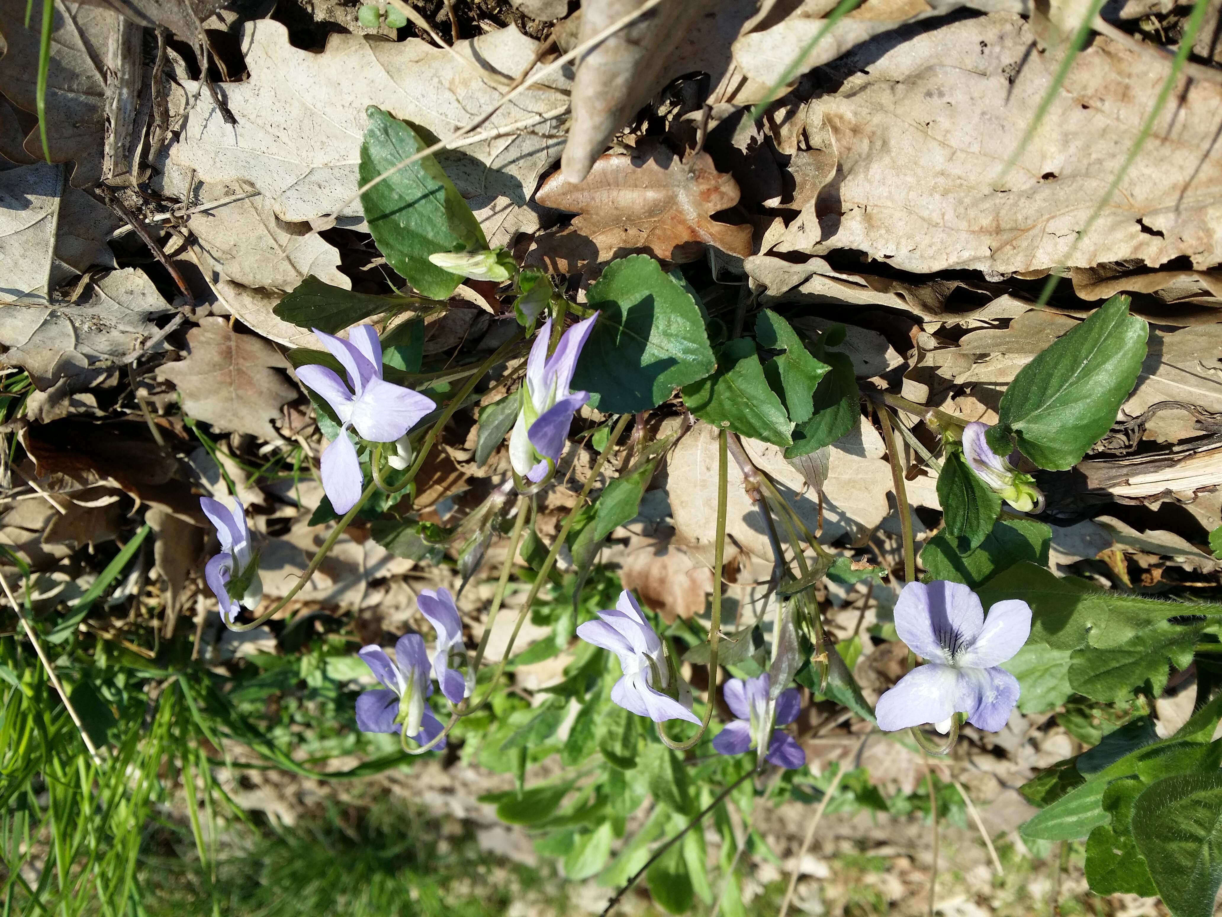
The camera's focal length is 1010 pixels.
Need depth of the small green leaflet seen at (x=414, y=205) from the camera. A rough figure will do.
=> Roughly 15cm.
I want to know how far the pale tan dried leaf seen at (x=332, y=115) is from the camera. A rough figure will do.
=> Looks like 15cm.
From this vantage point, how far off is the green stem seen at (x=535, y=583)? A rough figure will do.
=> Roughly 16cm.
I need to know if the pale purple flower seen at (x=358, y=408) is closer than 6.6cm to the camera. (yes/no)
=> no
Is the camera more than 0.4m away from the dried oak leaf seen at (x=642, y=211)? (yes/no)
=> no
